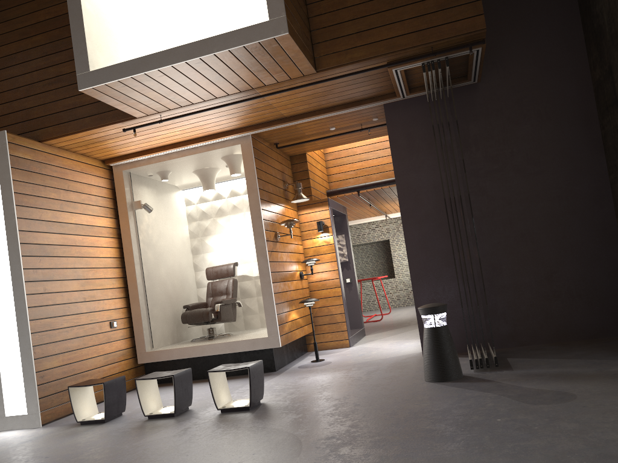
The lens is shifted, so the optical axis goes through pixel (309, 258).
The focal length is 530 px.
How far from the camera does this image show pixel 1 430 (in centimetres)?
553

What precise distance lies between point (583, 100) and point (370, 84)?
237 cm

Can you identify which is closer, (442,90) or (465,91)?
(442,90)

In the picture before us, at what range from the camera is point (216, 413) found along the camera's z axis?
483cm

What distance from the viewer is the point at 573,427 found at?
3076 millimetres

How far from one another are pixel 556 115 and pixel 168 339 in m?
5.76

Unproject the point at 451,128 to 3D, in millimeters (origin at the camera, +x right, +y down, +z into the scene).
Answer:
(1656, -1517, 6228)

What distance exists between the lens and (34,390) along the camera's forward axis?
17.8 ft

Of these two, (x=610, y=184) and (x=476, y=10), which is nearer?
(x=476, y=10)

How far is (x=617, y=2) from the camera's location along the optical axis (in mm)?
4774

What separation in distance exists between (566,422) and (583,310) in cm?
307

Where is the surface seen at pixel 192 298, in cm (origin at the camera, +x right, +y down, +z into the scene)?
(-186, 64, 854)

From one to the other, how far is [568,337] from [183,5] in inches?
233

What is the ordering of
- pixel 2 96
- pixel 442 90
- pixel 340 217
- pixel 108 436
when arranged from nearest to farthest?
1. pixel 108 436
2. pixel 442 90
3. pixel 2 96
4. pixel 340 217

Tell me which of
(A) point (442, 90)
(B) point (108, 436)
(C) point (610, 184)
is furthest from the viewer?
(C) point (610, 184)

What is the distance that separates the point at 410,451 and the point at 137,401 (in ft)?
13.0

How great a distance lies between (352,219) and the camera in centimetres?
1354

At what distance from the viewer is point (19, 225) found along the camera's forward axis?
5543mm

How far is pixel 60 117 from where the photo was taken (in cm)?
597

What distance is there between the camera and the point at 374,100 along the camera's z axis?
616 cm

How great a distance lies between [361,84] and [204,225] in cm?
398

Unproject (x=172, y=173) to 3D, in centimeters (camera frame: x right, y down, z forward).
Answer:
(-197, -123, 774)
